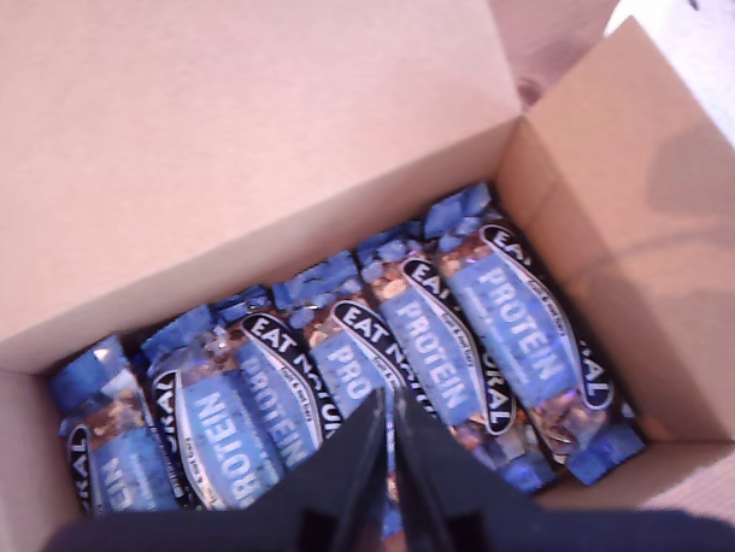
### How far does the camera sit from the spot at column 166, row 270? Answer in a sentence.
It's roughly 20.4 centimeters from the lens.

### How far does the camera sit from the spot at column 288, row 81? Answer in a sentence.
It's roughly 19.7 centimeters from the lens.

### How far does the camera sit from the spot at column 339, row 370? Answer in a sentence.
It's roughly 25.6 centimeters from the lens.

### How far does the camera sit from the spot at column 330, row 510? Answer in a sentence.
It's roughly 7.7 centimeters from the lens.

